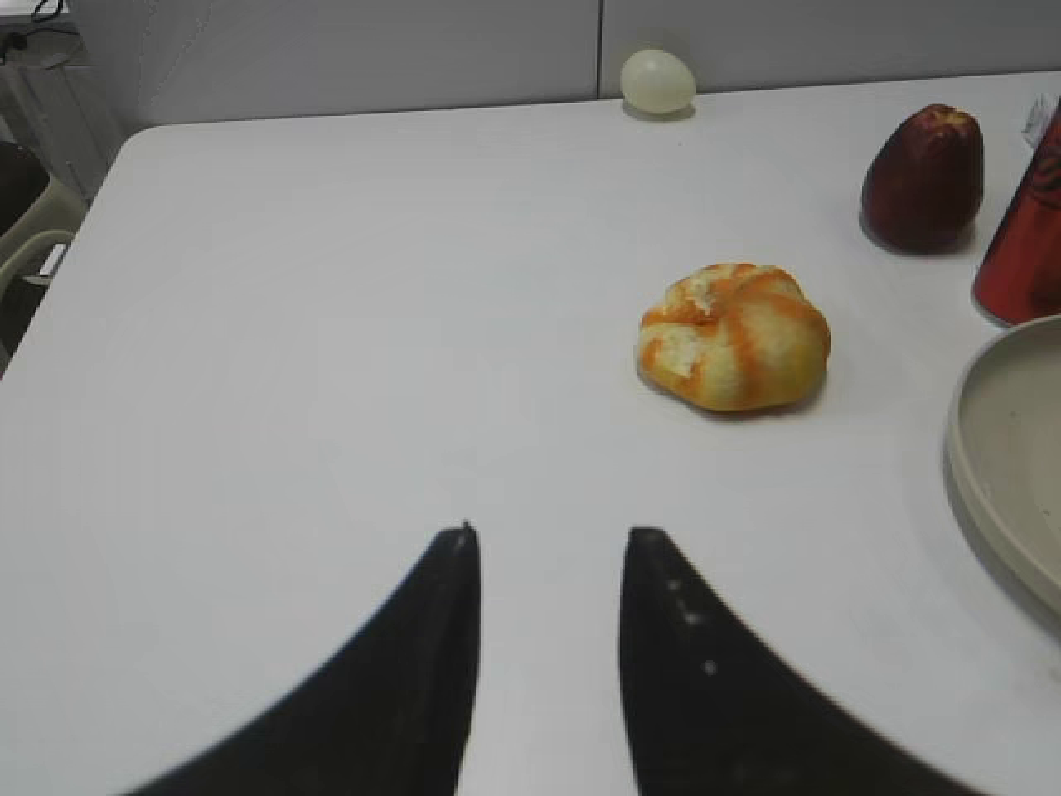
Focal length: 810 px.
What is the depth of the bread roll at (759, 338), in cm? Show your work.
Physical span ≈ 9.3 cm
Endpoints: (639, 338), (829, 338)
Span in the image = 829 − 639 = 190 px
Depth = focal length × physical span / span in the image = 810 × 9.3 / 190 = 39.6 cm
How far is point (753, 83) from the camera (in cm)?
66.5
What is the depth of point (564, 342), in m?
0.458
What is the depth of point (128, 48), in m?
0.606
